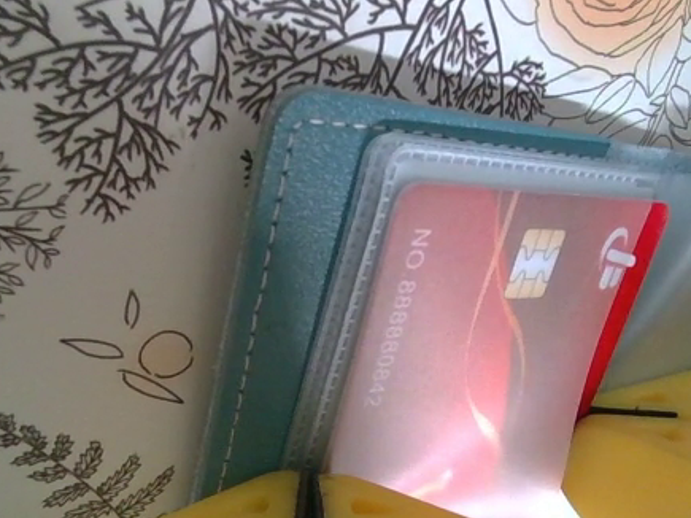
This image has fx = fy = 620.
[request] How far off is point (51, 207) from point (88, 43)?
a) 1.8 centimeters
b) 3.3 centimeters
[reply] a) 1.8 centimeters
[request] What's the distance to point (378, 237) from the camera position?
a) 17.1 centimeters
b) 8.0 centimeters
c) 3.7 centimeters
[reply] b) 8.0 centimeters
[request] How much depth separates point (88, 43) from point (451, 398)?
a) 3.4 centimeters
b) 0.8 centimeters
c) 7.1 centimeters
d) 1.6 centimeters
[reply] a) 3.4 centimeters
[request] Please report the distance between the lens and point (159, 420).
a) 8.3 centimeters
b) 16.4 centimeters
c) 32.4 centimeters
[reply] a) 8.3 centimeters
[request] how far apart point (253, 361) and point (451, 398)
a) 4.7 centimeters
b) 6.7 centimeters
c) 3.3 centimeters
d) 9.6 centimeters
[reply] c) 3.3 centimeters
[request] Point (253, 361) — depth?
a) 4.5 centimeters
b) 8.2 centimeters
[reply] b) 8.2 centimeters
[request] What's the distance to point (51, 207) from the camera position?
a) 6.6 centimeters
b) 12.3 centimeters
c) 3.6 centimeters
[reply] a) 6.6 centimeters
